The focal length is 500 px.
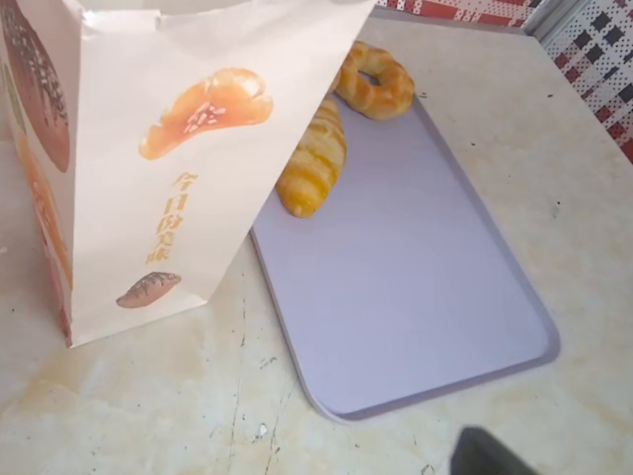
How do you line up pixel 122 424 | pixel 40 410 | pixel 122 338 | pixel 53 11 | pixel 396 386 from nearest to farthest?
pixel 53 11 < pixel 40 410 < pixel 122 424 < pixel 122 338 < pixel 396 386

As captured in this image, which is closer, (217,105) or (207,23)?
(207,23)

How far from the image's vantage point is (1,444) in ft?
0.92

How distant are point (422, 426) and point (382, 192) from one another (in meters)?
0.20

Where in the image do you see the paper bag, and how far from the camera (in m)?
(179,83), 0.163 m

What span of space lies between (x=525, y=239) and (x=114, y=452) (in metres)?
0.46

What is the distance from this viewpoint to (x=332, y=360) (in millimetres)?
412

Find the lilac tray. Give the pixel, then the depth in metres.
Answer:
[408, 275], 0.488 metres

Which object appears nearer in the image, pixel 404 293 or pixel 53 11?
pixel 53 11

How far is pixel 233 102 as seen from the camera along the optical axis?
190 millimetres

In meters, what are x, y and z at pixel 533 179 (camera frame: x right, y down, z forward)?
(0.245, -0.070, 0.655)

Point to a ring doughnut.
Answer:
(375, 80)

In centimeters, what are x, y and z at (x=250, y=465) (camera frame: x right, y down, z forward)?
(-4.8, 14.0, 34.9)

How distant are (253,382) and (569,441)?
27.4cm

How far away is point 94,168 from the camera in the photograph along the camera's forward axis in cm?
17.6

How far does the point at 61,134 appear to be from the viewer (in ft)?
0.54

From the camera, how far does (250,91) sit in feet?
0.62

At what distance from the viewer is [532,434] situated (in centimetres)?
46.9

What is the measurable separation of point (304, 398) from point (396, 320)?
0.11 meters

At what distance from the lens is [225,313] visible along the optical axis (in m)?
0.39
